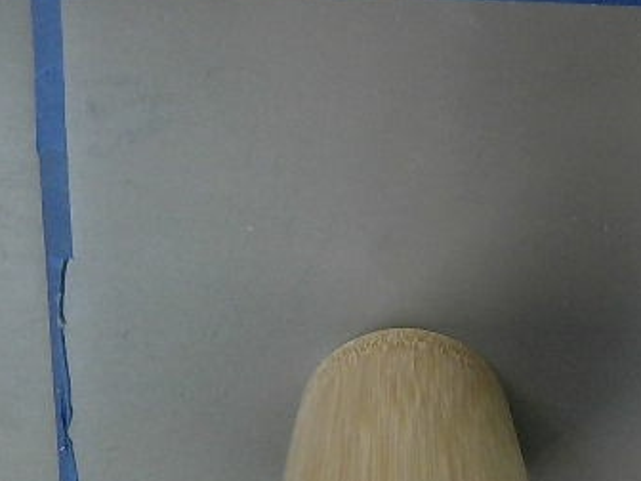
Along the camera's viewing axis, point (279, 6) is 0.29 m out.
The straight-line distance between point (638, 73) and point (342, 325) is 0.14 m.
The z-distance from the camera to point (548, 117) is 0.30 m.
The straight-line distance between point (279, 6) and point (218, 21) is 0.02 m.
The camera is separated from point (33, 273) by 0.33 m.
Looking through the camera, point (279, 275) is about 0.32 m away.
